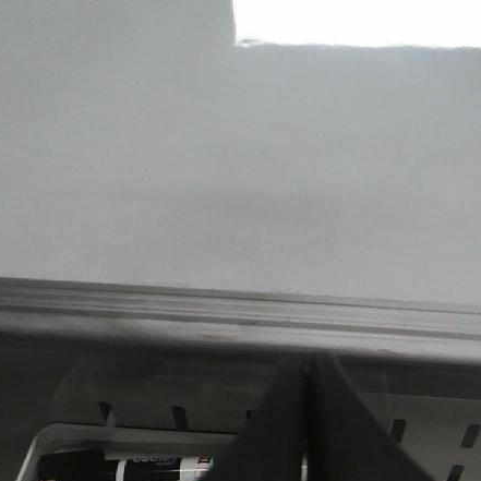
the marker pen at [166, 471] vertical alignment error from the tool axis, hand camera: down by 5 inches
the marker pen at [166, 471] approach depth from the gripper tips: 5 inches
the marker pen at [166, 471] L/R of the fingertips: left
